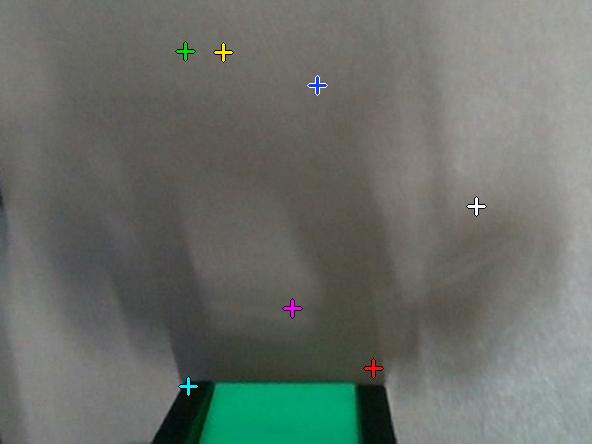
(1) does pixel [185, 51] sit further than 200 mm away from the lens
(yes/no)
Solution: No
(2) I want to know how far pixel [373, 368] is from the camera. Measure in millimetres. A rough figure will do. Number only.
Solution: 152
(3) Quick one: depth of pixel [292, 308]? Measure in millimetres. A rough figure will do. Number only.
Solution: 152
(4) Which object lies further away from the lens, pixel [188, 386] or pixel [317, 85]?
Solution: pixel [188, 386]
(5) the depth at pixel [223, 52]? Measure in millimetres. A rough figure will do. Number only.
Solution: 140
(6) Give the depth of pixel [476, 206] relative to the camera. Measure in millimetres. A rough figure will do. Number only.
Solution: 137
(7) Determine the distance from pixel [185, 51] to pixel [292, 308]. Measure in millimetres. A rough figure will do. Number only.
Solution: 65
